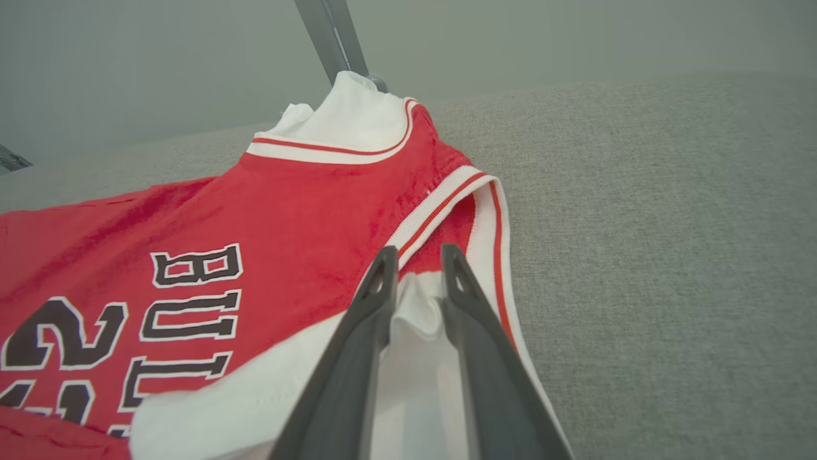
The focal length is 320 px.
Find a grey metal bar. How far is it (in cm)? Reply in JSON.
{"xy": [332, 32], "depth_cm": 49.3}
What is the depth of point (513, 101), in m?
0.248
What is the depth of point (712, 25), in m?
0.422
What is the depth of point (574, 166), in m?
0.190
